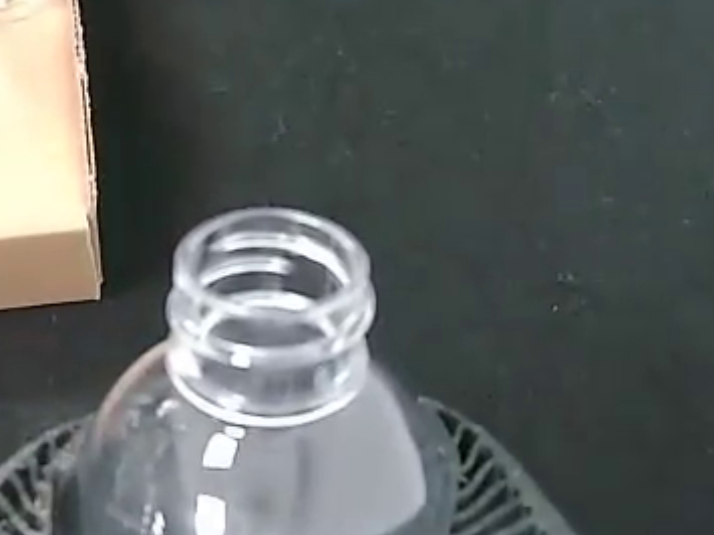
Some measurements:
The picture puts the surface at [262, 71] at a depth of 29.7 cm.
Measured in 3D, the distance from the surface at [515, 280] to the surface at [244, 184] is 8.7 cm.
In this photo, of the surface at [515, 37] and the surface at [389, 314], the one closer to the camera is the surface at [389, 314].
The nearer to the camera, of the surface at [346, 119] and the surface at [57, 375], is the surface at [57, 375].
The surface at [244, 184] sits 28.1 cm from the camera.
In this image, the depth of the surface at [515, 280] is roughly 28.1 cm.
